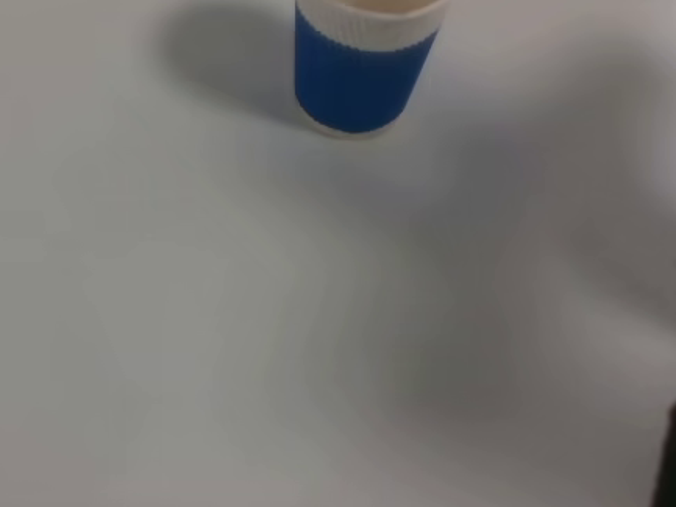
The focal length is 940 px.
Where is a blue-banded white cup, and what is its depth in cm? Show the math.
Position in the image: (367, 36)
Endpoints: (297, 10), (445, 10)
Size in pixels = 445 − 297 = 148 px
Physical size ≈ 5.6 cm
Depth = focal length × physical size / size in pixels = 940 × 5.6 / 148 = 35.6 cm
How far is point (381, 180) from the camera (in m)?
0.412
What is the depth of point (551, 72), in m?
0.452
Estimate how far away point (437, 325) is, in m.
0.370
